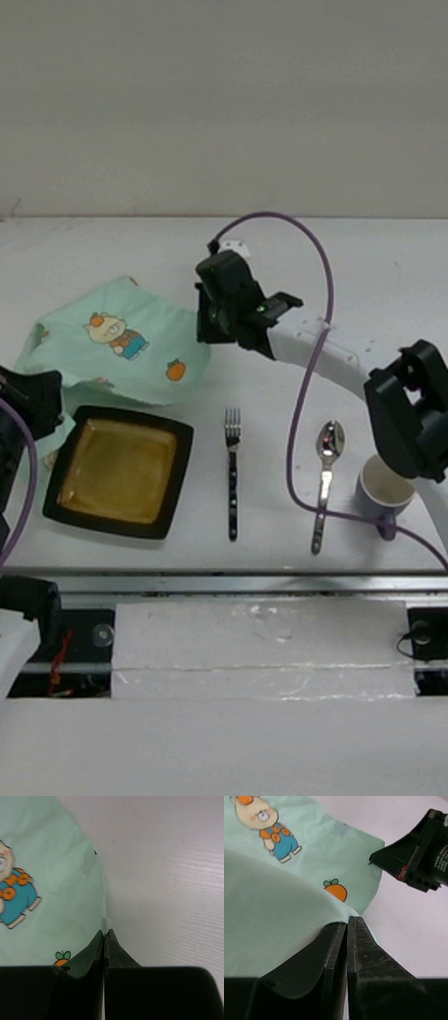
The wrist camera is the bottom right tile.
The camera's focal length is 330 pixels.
How far is the point at [359, 915] away from the point at [307, 803]?
1: 0.310 m 2: 0.491 m 3: 0.196 m
3

Ranking the point at [307, 803] and the point at [355, 953] by distance from the camera, which comes out farther?
1: the point at [307, 803] 2: the point at [355, 953]
1

At what distance from the camera does the point at [359, 915] appear?
1: 1.244 m 2: 1.982 m 3: 0.490 m 4: 0.781 m
3

Compute the norm of the vector from the point at [333, 831] to the point at [403, 964].
1: 0.409 m 2: 0.236 m
2

